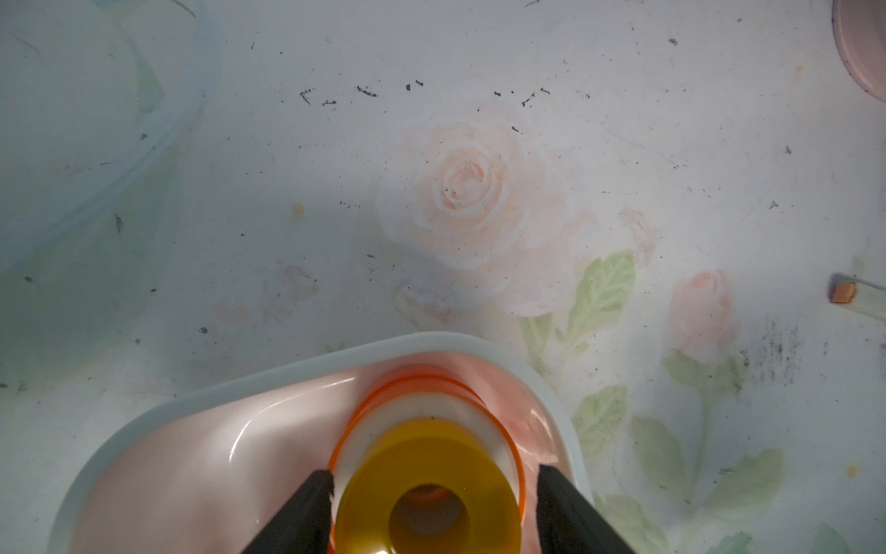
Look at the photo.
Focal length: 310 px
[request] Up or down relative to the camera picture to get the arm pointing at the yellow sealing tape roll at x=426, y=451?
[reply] Up
